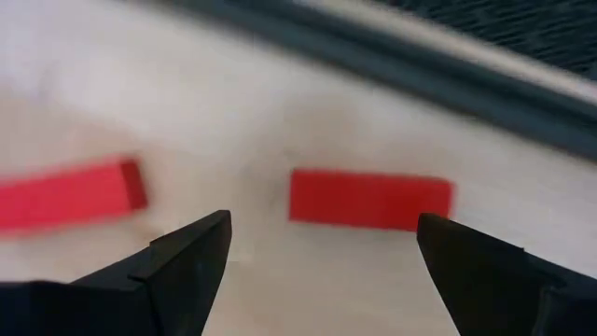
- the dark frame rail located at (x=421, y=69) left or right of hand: right
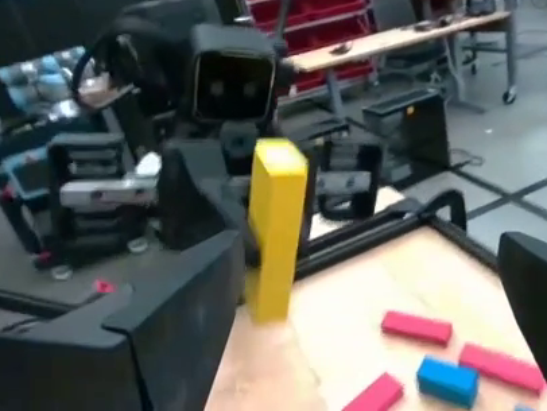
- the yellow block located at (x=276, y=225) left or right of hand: left
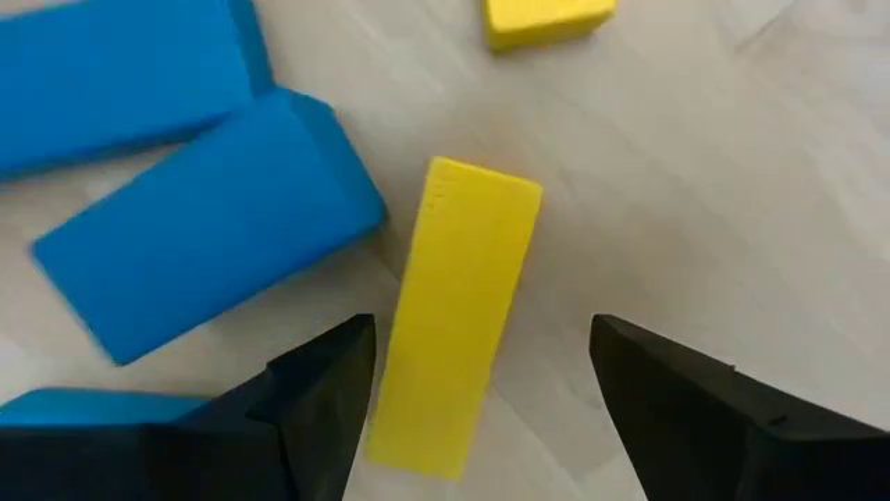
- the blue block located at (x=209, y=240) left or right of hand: left
